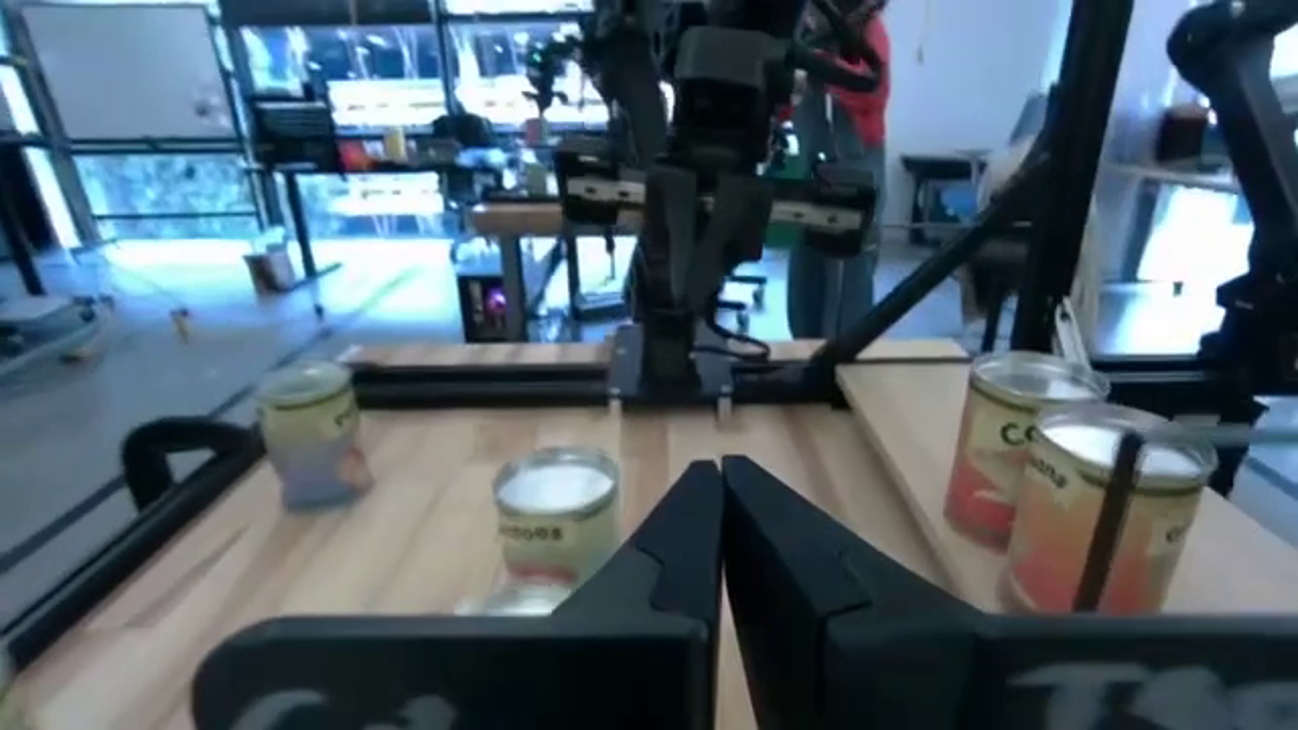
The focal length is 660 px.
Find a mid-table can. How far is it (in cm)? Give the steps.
Position in the image: (309, 414)
Edge pixels: (297, 364), (327, 505)
Size in the image = √((327 − 297)² + (505 − 364)²) = 144 px
True size ≈ 10.9 cm
Depth = focal length × true size ÷ size in the image = 660 × 10.9 ÷ 144 = 50.0 cm
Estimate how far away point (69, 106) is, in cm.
384.4
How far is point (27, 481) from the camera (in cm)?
202.1
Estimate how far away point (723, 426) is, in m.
0.617
